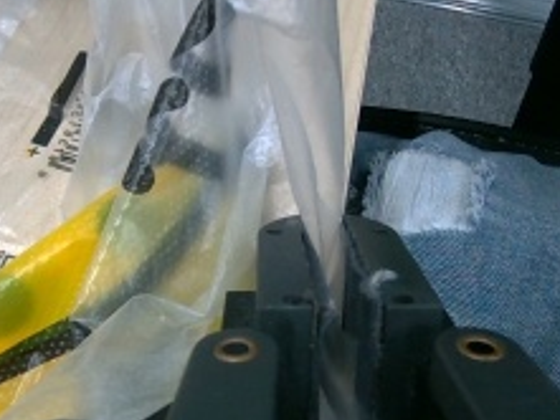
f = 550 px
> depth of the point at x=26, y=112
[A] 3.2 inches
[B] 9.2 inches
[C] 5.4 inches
[C]
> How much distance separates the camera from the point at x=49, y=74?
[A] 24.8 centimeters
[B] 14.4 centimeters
[B]
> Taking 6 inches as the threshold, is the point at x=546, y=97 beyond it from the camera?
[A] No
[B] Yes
[B]
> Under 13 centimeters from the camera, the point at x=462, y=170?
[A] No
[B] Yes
[A]
